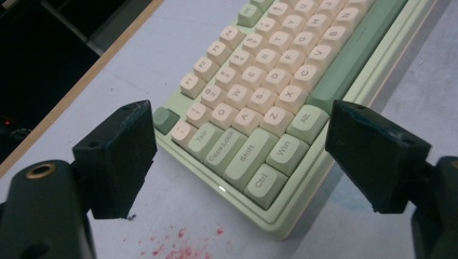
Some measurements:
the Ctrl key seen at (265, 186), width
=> 0.6 inches
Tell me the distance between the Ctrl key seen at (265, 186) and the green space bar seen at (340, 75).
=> 3.4 inches
